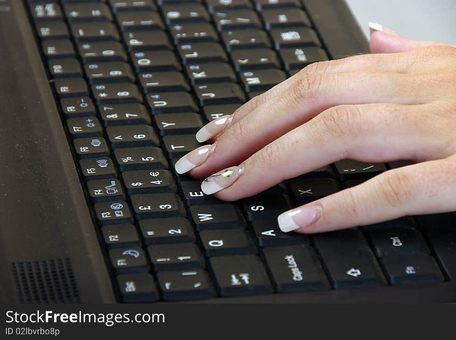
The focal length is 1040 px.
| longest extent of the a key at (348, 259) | 27 mm. |
